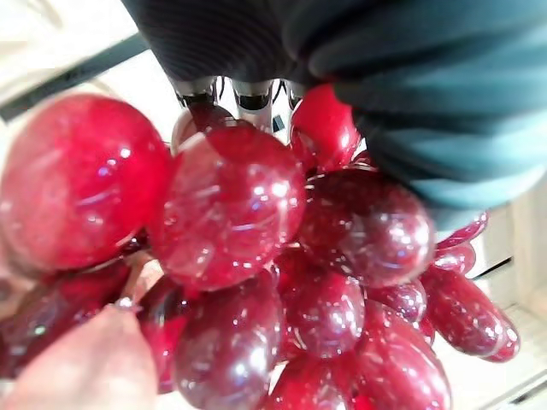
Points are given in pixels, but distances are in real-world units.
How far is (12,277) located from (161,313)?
4.7 cm

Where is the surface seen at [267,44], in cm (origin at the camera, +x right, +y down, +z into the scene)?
(-0.3, -4.0, 6.1)

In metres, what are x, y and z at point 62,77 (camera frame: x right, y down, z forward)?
(-0.109, -0.072, 0.135)

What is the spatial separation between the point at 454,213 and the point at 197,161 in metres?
0.05

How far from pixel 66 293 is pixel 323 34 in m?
0.08

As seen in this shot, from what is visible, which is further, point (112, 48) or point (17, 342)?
point (112, 48)

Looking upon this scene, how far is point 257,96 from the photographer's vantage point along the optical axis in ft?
0.33

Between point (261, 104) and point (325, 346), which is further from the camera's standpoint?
point (261, 104)

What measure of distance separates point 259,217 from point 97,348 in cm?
4.6

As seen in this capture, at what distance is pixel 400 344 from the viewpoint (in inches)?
2.60

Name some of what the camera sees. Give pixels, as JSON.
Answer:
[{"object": "berries", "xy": [231, 213]}]

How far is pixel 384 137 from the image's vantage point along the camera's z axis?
51 millimetres

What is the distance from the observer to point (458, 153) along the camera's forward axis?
4.6 centimetres

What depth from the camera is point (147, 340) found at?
0.214ft

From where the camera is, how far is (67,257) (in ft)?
0.17

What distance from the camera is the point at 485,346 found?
0.271ft

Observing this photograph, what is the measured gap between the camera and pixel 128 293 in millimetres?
72

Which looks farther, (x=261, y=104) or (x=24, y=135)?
(x=261, y=104)
